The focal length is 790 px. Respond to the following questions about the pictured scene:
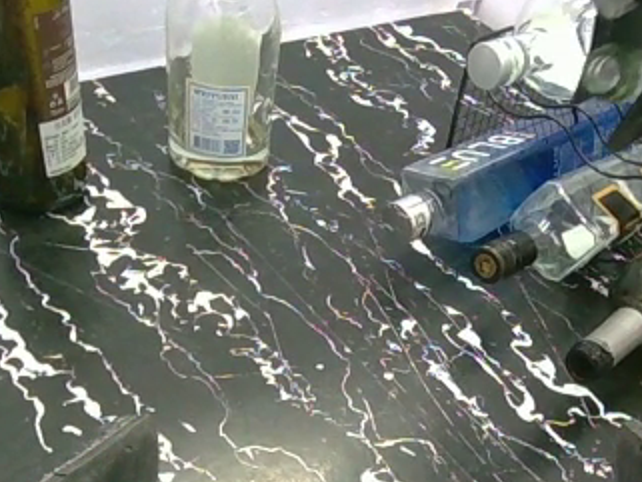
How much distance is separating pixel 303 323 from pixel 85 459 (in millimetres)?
464

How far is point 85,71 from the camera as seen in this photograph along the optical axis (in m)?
0.81

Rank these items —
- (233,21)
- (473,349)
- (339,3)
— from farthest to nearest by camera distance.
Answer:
(339,3) → (233,21) → (473,349)

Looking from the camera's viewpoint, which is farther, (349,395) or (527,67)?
(527,67)

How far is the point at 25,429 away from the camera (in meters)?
0.48

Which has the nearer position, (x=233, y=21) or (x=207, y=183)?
(x=233, y=21)

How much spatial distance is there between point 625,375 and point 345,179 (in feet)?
0.99

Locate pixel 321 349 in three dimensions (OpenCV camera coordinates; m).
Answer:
(0.001, 0.078, 0.561)

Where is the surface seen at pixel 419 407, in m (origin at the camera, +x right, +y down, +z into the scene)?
(0.068, 0.114, 0.528)

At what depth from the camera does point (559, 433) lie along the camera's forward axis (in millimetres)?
524

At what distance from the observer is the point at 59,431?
1.582ft

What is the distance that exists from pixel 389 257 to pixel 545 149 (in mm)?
164

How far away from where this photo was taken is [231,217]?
26.22 inches

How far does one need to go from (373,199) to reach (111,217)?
0.731ft

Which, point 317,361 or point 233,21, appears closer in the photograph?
point 317,361

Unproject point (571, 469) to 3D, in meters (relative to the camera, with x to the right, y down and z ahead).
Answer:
(0.168, 0.153, 0.501)

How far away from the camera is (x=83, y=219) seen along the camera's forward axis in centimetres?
64.0

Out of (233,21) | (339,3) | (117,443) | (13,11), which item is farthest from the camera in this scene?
(339,3)

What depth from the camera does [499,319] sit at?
607 mm

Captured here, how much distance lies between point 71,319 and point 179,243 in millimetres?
112

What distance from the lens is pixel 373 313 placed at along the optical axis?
596 millimetres

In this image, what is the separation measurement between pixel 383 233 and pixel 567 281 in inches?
6.39

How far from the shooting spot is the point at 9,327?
21.37 inches
